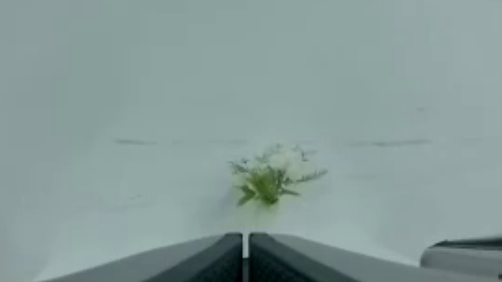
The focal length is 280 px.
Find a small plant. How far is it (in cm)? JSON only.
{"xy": [271, 177], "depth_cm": 53.8}
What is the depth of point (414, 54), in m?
0.88
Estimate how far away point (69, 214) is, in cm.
52.4
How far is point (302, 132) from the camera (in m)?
0.71
